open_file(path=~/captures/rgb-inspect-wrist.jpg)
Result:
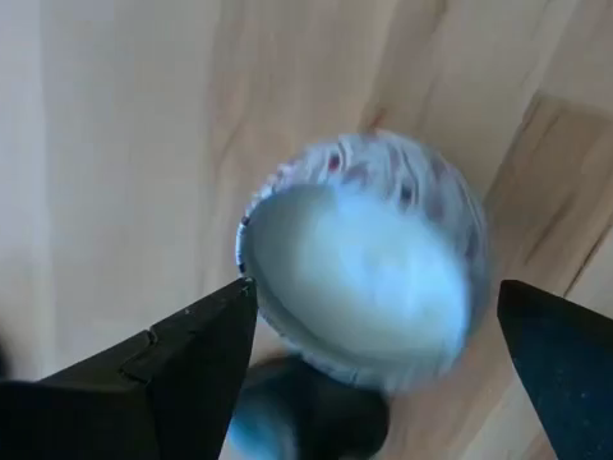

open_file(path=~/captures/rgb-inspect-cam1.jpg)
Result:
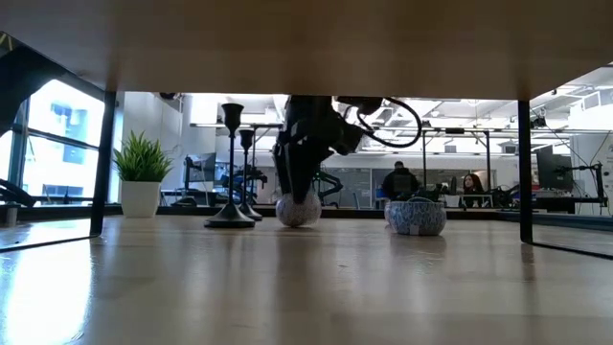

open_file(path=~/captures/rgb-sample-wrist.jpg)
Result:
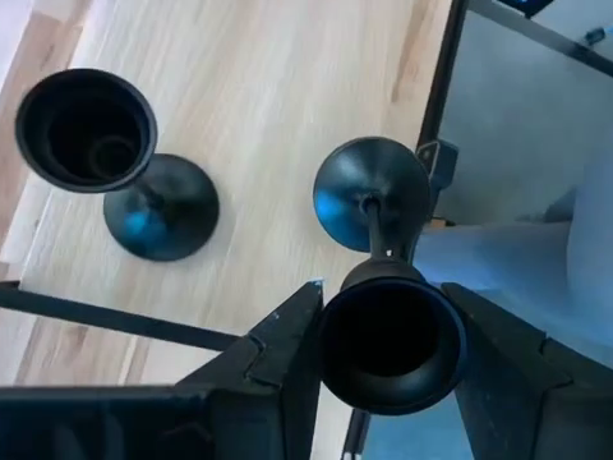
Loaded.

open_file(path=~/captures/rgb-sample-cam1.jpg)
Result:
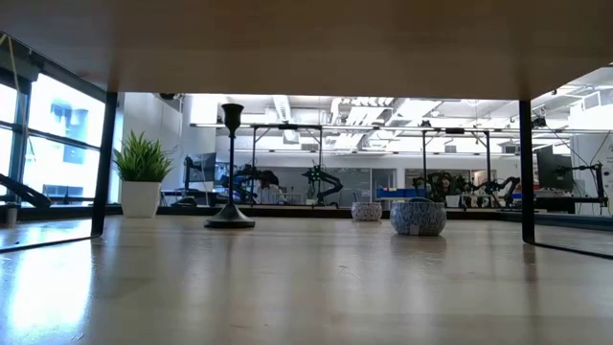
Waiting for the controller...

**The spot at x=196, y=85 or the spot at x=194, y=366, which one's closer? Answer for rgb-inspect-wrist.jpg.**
the spot at x=194, y=366

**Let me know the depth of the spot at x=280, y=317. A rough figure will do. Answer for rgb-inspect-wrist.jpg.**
about 113 mm

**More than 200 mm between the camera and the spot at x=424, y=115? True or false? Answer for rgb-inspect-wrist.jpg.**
false

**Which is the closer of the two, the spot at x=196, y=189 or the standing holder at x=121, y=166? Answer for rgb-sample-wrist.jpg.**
the standing holder at x=121, y=166

